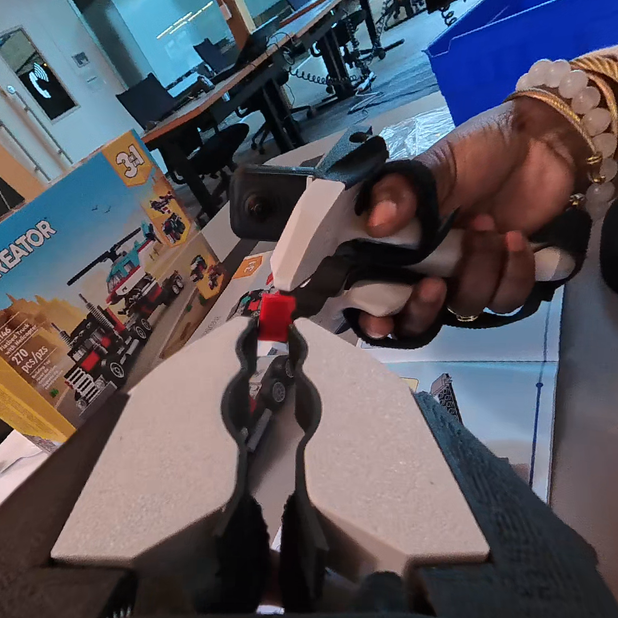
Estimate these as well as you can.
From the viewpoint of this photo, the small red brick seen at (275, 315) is 0.137 m away.
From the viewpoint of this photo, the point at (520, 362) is 0.253 m away.
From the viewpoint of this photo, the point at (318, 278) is 0.201 m away.
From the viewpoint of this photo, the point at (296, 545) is 0.211 m away.
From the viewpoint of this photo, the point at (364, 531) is 0.064 m away.
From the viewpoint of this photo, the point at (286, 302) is 0.138 m away.
